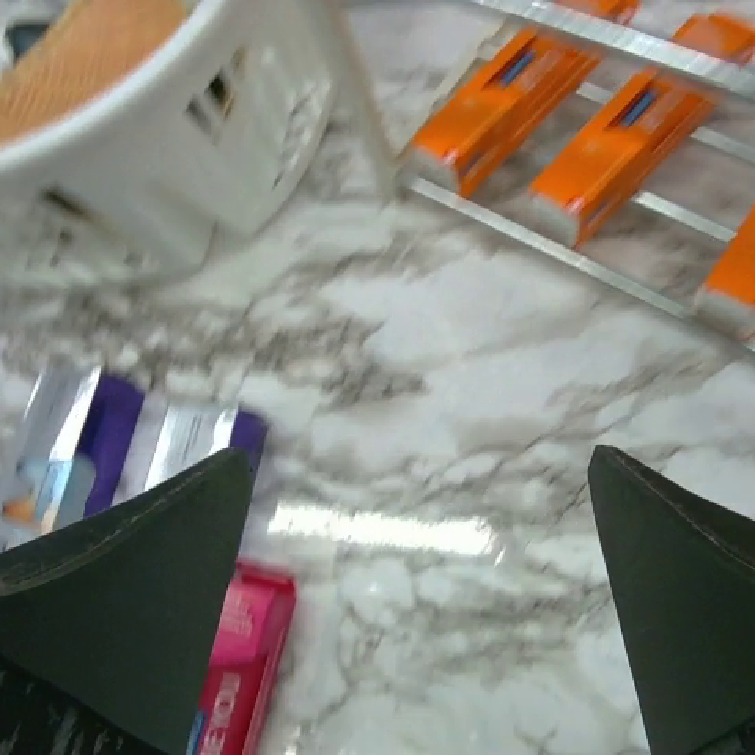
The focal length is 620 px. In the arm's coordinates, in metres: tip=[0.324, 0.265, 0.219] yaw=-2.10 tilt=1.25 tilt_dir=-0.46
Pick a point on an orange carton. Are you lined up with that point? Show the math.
Orange carton: pixel (537, 71)
Going straight down, the gripper lands at: (502, 552)
Gap right in the image ≈ 0.040 m
Gap up in the image ≈ 0.283 m
Image right, in the arm's axes = (cos(yaw), sin(yaw)) = (cos(-2.10), sin(-2.10)) = (-0.505, -0.863)
Image up, in the arm's axes = (-sin(yaw), cos(yaw)) = (0.863, -0.505)
Move = gap right × image right + gap up × image up = 0.040 × (-0.505, -0.863) + 0.283 × (0.863, -0.505) = (0.224, -0.177) m
New position = tip + move = (0.324, 0.265) + (0.224, -0.177) = (0.548, 0.088) m
Distance to move = √(0.224² + (-0.177)²) = 0.285 m
Lined up (within 0.02 m)? 0.285 ≥ 0.02, so no
